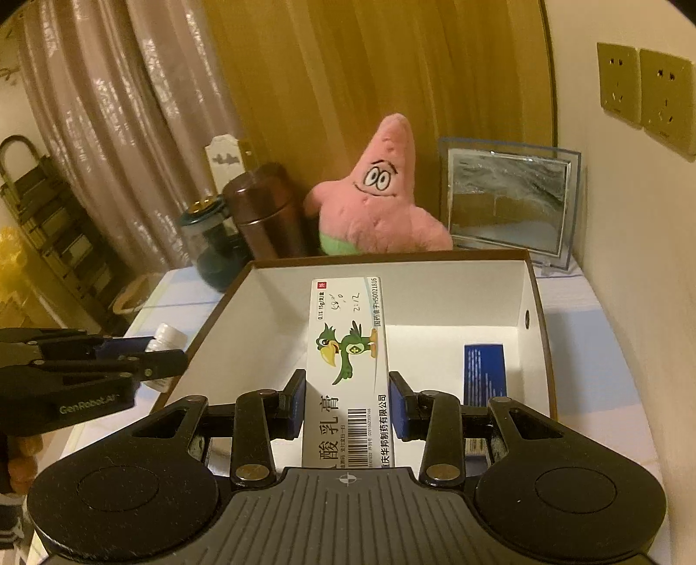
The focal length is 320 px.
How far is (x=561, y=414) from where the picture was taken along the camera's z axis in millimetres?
275

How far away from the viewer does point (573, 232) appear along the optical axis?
0.38 m

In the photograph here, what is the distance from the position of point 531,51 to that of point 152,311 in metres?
0.85

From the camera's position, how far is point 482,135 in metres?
0.43

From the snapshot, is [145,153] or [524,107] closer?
[524,107]

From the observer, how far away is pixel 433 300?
381 millimetres

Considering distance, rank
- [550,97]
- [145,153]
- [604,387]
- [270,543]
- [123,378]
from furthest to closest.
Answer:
[145,153] → [550,97] → [604,387] → [123,378] → [270,543]

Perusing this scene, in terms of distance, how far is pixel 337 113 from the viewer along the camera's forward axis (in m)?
0.44

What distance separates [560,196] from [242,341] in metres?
0.48

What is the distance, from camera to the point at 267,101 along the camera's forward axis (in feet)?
1.43

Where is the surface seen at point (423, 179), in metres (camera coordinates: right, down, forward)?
(0.122, -0.197, 0.492)

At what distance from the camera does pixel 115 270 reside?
1947 mm

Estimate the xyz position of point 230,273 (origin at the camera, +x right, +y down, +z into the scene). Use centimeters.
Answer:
(-21.0, -5.1, 55.9)

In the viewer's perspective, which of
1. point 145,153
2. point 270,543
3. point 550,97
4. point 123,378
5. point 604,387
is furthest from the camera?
point 145,153

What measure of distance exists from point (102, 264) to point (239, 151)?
5.633 feet

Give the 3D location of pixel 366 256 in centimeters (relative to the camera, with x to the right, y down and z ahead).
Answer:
(2.1, -5.1, 36.4)

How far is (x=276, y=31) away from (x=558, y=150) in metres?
0.44

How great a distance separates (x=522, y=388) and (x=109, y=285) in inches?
97.67

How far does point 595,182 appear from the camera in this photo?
32.7 cm

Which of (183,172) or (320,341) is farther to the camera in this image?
(183,172)

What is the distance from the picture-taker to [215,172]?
3.782 feet

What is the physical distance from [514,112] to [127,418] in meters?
0.78

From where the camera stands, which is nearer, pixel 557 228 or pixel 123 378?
pixel 123 378
